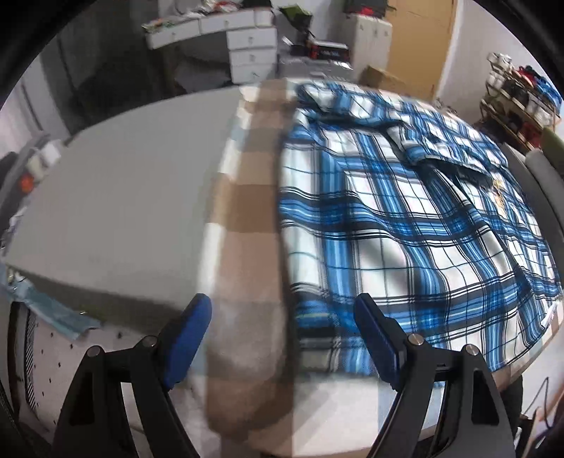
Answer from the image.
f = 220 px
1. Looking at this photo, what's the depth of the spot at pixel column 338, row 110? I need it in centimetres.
27.2 cm
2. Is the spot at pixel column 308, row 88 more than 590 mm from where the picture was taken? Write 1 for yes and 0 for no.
0
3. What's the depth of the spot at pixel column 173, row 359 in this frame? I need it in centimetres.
6.3 cm
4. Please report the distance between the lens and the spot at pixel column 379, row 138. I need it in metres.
0.270 m
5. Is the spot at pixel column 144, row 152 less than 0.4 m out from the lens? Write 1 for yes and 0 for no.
1
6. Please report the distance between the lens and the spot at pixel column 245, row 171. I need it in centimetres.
21.8 cm
